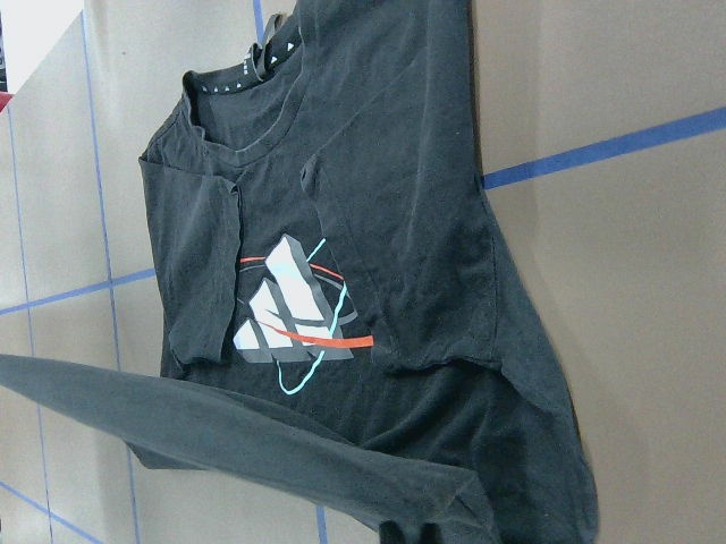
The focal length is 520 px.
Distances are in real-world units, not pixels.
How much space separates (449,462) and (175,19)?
1.778ft

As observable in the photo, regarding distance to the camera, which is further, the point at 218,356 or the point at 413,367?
the point at 218,356

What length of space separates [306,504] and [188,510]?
22.8cm

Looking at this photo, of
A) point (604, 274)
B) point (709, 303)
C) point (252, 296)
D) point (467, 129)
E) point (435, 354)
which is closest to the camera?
point (709, 303)

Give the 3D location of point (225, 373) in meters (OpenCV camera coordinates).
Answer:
(-0.145, 0.108, 0.548)

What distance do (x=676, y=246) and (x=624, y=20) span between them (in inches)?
4.79

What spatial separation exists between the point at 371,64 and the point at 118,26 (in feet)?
1.535

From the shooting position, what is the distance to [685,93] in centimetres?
25.8

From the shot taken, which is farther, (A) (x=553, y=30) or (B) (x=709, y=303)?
(A) (x=553, y=30)

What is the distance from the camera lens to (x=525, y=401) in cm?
31.9

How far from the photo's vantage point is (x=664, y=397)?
27.1 cm

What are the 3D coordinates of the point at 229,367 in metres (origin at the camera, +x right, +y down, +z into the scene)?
(-0.139, 0.101, 0.543)

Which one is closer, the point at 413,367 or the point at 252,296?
the point at 413,367

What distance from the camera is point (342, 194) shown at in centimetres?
41.8

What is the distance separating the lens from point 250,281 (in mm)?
510

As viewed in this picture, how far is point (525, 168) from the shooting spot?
1.039 ft

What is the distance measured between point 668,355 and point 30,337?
110.3 centimetres

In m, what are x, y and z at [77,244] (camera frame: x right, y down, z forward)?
(-0.449, -0.041, 0.820)

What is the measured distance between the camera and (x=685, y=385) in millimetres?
264

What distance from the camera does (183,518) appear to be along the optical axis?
24.89 inches

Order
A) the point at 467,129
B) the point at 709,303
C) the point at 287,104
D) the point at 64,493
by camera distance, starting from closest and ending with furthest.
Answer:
the point at 709,303, the point at 467,129, the point at 287,104, the point at 64,493

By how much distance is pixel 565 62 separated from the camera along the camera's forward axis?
0.297 m

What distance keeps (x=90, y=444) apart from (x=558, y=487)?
76.8 cm
